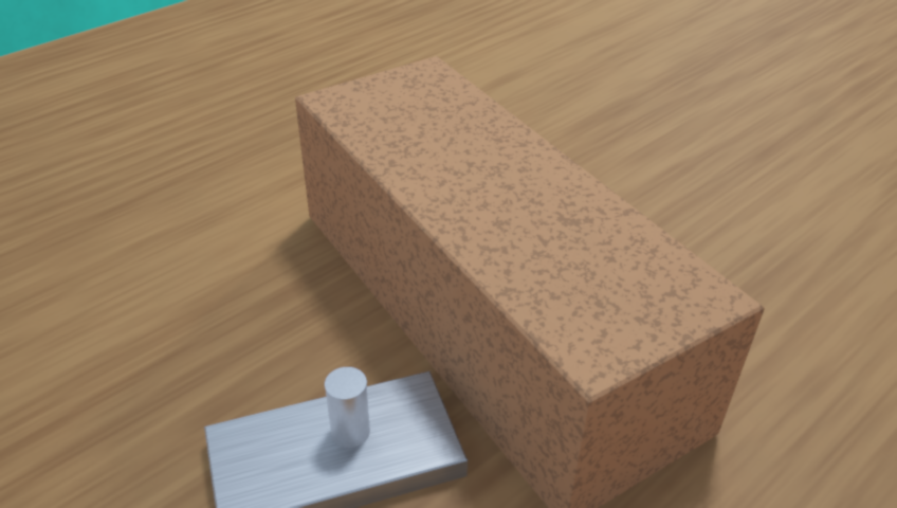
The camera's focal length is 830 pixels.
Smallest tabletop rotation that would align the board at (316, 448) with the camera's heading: 71°
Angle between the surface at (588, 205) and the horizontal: 0°
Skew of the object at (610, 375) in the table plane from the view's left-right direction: 57°
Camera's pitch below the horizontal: 41°
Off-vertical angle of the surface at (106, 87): 90°
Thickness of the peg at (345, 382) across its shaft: 1.1 centimetres
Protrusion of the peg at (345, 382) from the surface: 2.2 centimetres
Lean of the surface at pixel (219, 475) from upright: 90°
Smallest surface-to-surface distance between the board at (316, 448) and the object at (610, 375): 0.5 centimetres
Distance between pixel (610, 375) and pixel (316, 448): 9.1 centimetres
